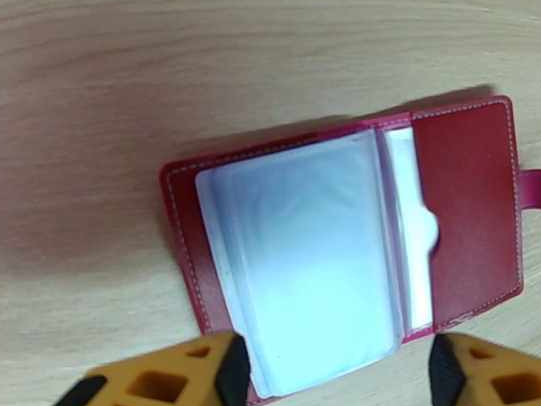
### How far is the red card holder at 476,191 from where the fingertips are?
11.2 cm

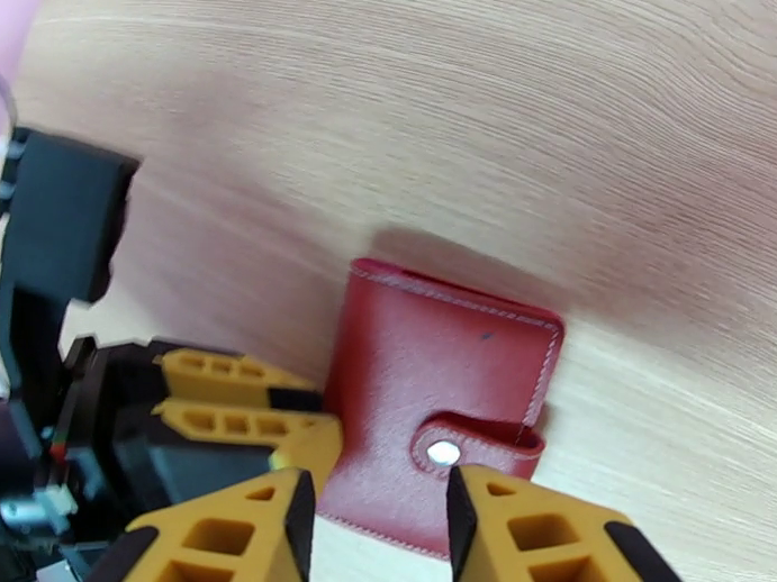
### How far is the card holder at 441,366 from where the fingertips are?
6.3 cm

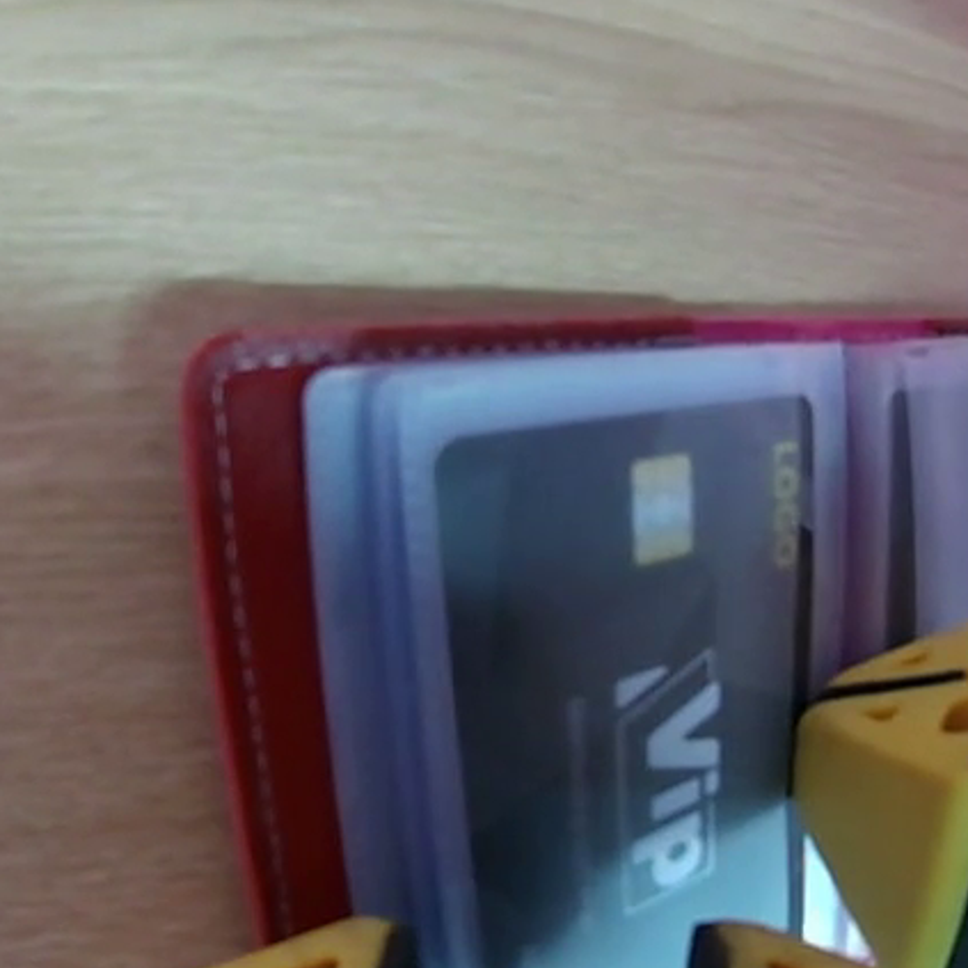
### How far is the black VIP credit card at 625,557 from where the fingertips are?
4.3 cm

